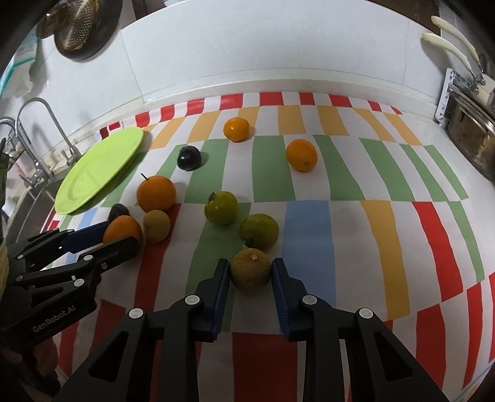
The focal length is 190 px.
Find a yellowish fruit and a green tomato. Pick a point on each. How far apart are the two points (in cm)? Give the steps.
Yellowish fruit: at (250, 267), depth ≈ 10.7 cm
Green tomato: at (222, 207), depth ≈ 14.3 cm
Offset in the image plane ≈ 4.1 cm
Depth offset = 14.3 - 10.7 = 3.6 cm
Total distance = sqrt(offset in the image plane^2 + depth offset^2) = sqrt(4.1^2 + 3.6^2) = 5.5 cm
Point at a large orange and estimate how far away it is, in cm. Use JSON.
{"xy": [301, 155], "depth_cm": 17.2}
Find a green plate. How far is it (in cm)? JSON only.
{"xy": [102, 162], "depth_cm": 26.7}
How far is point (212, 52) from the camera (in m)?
0.254
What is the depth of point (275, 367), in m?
0.090
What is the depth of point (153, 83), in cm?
29.6
